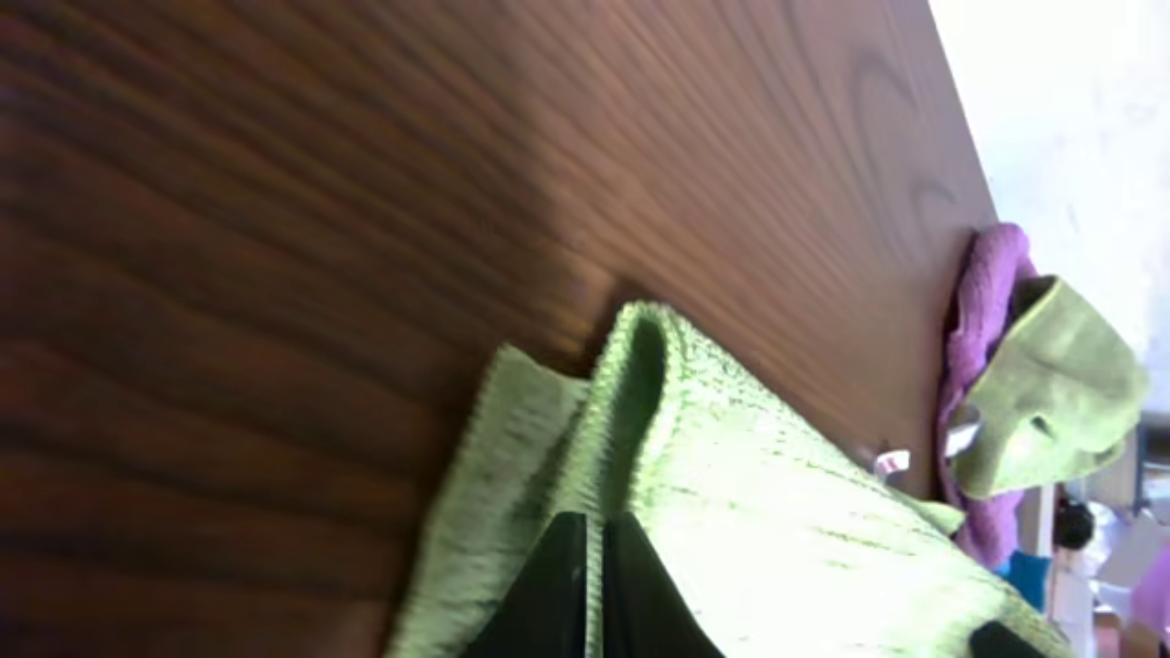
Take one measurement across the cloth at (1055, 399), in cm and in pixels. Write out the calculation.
Real size ≈ 14.0 cm
Edges: (1015, 489), (1096, 311)
Apparent size = √((1096 - 1015)² + (489 - 311)²) = 196 px
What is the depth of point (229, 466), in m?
0.080
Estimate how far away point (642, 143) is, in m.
0.143
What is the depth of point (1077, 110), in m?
0.403
